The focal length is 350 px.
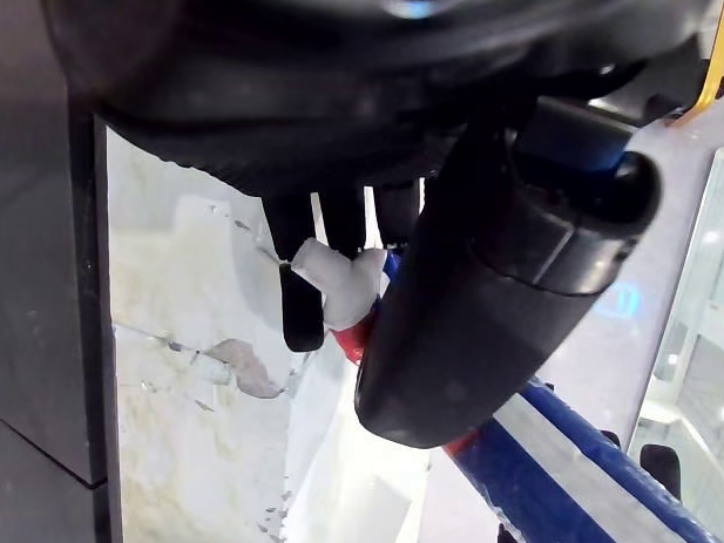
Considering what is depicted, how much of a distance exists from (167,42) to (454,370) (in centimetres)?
6.3

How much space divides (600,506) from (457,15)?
9.0cm

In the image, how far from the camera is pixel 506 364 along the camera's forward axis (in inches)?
2.33

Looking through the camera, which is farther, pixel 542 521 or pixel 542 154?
pixel 542 521

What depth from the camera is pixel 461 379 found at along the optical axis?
0.063m

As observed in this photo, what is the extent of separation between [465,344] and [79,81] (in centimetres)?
7.1

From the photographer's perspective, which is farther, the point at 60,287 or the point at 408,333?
the point at 60,287

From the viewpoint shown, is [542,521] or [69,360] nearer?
[542,521]

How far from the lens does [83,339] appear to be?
0.253 m

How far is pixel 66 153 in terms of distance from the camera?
0.238m

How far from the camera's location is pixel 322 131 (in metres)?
0.057

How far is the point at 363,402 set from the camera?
82 mm

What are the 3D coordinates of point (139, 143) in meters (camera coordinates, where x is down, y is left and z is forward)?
(-0.022, 0.038, 0.065)

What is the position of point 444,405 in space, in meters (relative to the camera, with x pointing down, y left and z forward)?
(0.026, -0.016, 0.068)

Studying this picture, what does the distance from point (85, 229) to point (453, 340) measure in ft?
0.879

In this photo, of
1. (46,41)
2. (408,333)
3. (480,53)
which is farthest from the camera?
(46,41)

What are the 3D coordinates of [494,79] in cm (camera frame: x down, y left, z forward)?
(-2.5, -1.7, 4.6)

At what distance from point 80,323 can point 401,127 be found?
0.280 meters

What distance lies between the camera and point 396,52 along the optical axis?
44mm

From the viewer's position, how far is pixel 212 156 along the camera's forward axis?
6.6cm

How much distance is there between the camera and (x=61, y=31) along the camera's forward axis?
0.050m

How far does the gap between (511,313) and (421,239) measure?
0.019 m

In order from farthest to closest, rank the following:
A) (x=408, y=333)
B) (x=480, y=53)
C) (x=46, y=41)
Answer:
(x=46, y=41)
(x=408, y=333)
(x=480, y=53)
